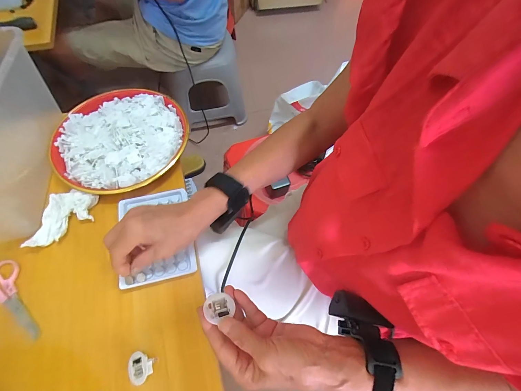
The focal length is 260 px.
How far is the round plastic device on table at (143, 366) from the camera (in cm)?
30.5
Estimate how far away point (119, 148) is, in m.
0.43
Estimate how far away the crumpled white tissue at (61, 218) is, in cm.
37.3
